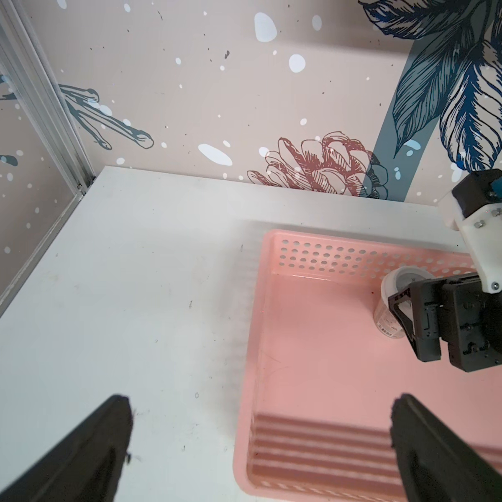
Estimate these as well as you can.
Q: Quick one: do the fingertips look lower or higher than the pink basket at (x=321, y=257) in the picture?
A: lower
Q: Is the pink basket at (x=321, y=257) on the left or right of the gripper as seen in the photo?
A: right
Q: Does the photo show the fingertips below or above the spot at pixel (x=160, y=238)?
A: below
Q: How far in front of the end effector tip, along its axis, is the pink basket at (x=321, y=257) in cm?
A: 27.9
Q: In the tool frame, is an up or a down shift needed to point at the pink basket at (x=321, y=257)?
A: down
